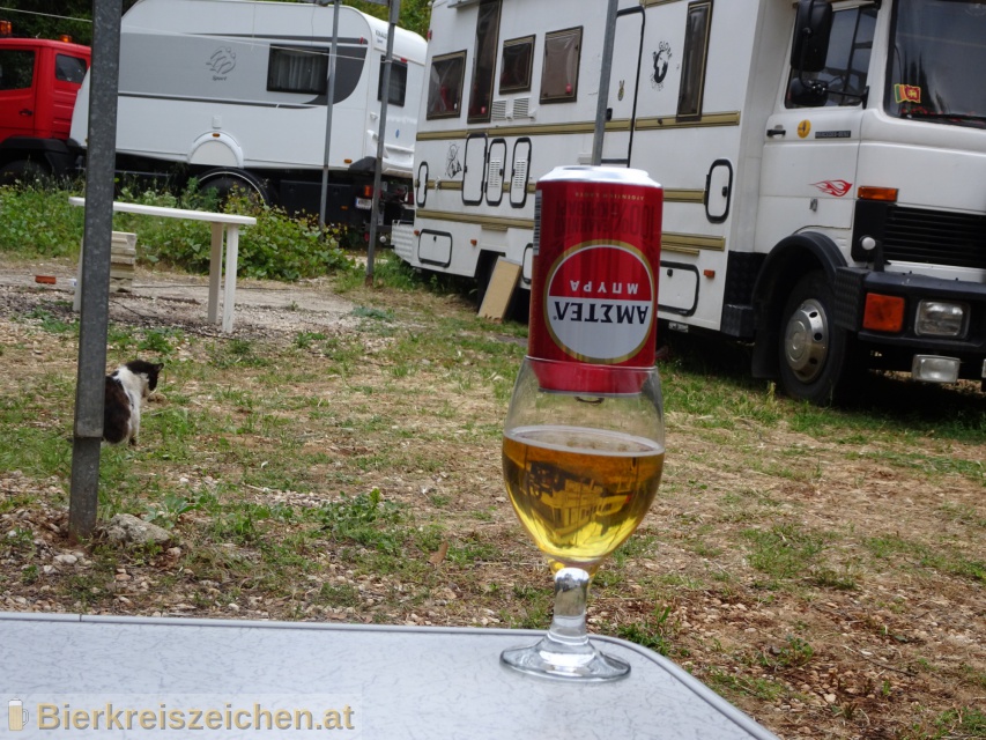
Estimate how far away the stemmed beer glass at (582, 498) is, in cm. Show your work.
Endpoints: (596, 367), (570, 680)
Actual size ~ 28.4 cm
Size in the image = sqrt((596 - 570)**2 + (680 - 367)**2) = 314 px
Focal length ~ 1200 px
Distance from the camera = focal length * actual size / size in the image = 1200 * 28.4 / 314 = 108.5 cm
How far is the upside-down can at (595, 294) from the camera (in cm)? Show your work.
Endpoints: (601, 166), (589, 394)
Actual size ~ 19.5 cm
Size in the image = sqrt((601 - 589)**2 + (394 - 166)**2) = 228 px
Distance from the camera = focal length * actual size / size in the image = 1200 * 19.5 / 228 = 102.6 cm
